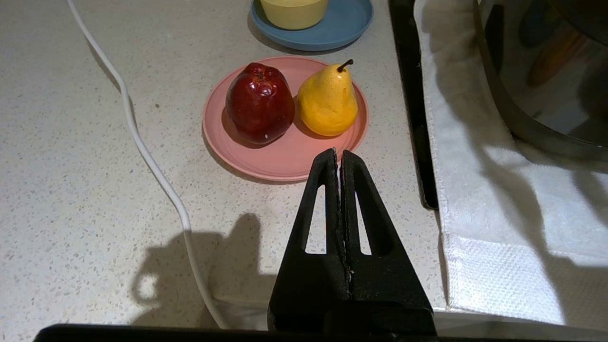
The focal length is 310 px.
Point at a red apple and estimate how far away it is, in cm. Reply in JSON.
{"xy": [260, 108], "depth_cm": 31.9}
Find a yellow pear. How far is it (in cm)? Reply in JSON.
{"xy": [328, 108], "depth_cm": 34.0}
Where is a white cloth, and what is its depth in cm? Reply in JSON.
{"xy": [524, 207], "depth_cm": 33.0}
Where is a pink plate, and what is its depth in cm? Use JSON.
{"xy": [277, 162], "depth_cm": 35.9}
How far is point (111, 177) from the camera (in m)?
0.353
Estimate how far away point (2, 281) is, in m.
0.293
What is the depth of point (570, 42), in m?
0.263
